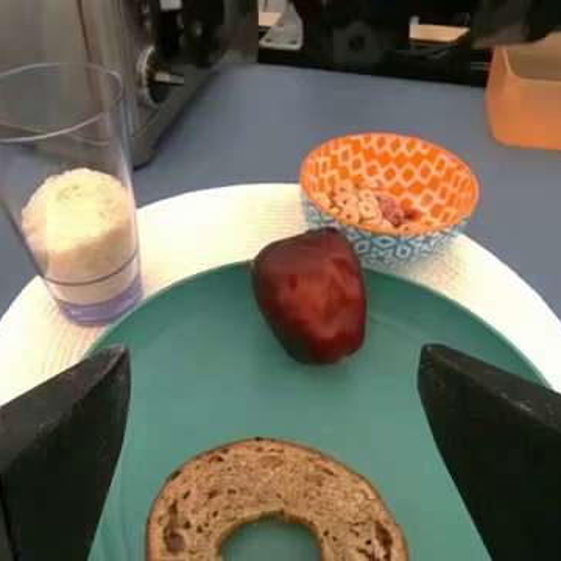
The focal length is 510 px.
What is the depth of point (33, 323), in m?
0.35
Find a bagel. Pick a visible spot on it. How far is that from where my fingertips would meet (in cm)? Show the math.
Where the fingertips would meet: at (272, 375), depth ≈ 11.0 cm
Bagel: at (278, 499), depth ≈ 22.7 cm
Forward = object depth - fingertip depth = 22.7 - 11.0 = 11.7 cm
Right of the fingertips ≈ 1.4 cm
Down from the fingertips ≈ 7.7 cm
Total distance = √(forward² + right² + down²) = √(11.7² + 1.4² + 7.7²) = 14.1 cm
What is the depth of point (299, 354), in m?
0.28
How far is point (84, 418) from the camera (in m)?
0.08
